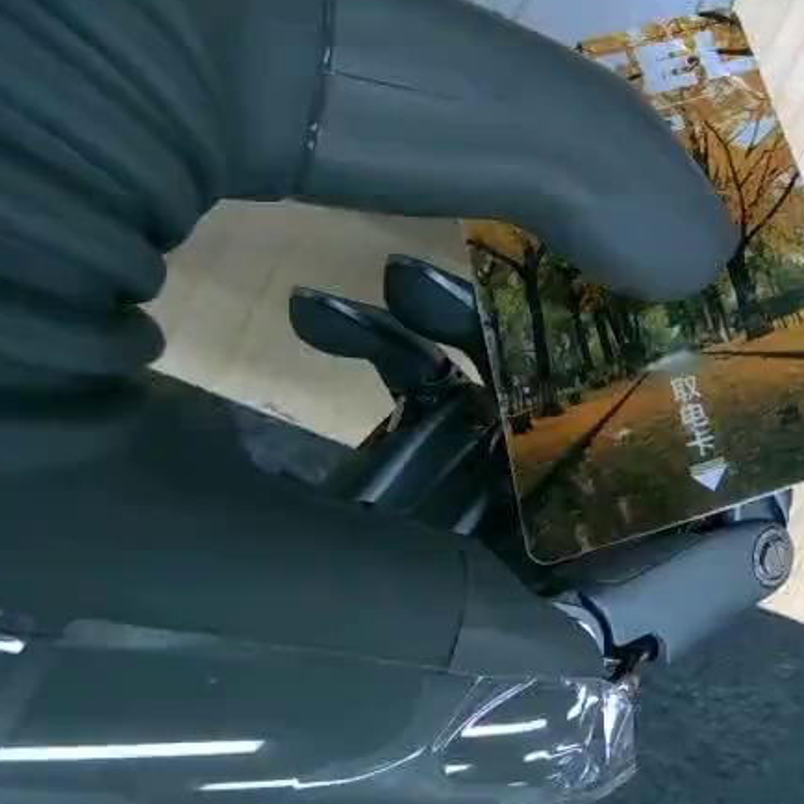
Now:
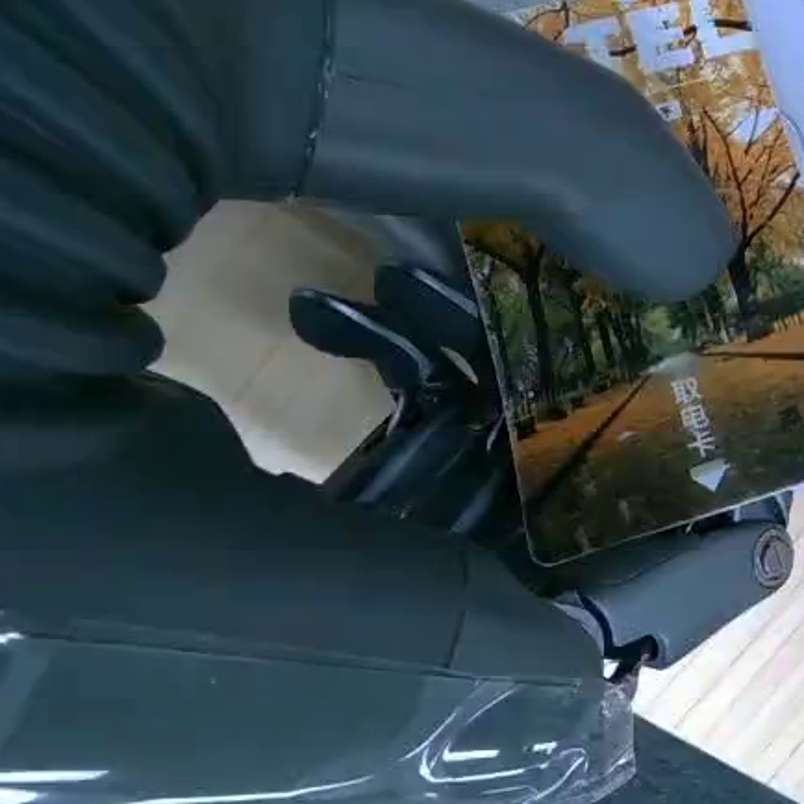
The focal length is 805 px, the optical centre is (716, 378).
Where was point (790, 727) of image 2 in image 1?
hidden
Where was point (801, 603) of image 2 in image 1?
hidden
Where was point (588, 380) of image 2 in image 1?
moved
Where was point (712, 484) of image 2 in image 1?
moved
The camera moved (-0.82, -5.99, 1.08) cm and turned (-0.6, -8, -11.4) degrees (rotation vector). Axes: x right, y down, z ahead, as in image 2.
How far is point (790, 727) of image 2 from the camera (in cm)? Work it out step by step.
In image 1: hidden, so can't triangulate
Estimated depth ~ 20.3 cm
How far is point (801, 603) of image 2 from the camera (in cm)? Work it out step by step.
In image 1: hidden, so can't triangulate
Estimated depth ~ 19.2 cm
